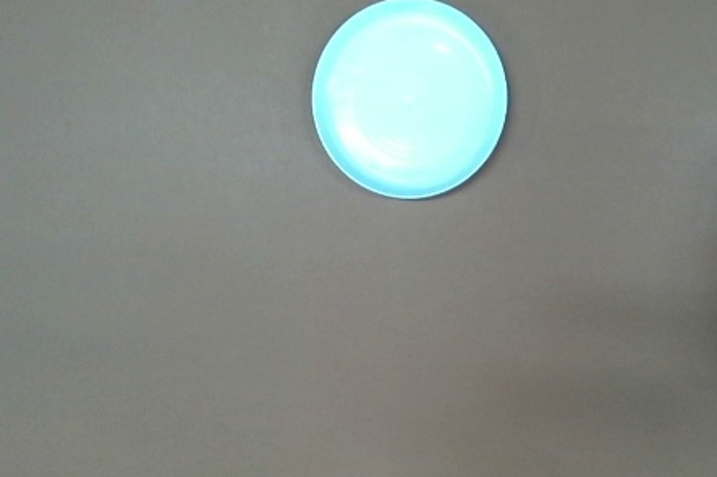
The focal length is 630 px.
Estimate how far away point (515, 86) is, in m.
0.60
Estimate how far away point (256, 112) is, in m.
0.61
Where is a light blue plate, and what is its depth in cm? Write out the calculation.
Location: (411, 80)
Edge pixels: (339, 168), (480, 27)
Apparent span = sqrt((480 - 339)**2 + (168 - 27)**2) = 199 px
Actual span ~ 18.6 cm
Depth = focal length * actual span / apparent span = 630 * 18.6 / 199 = 58.9 cm
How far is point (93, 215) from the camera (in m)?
0.63
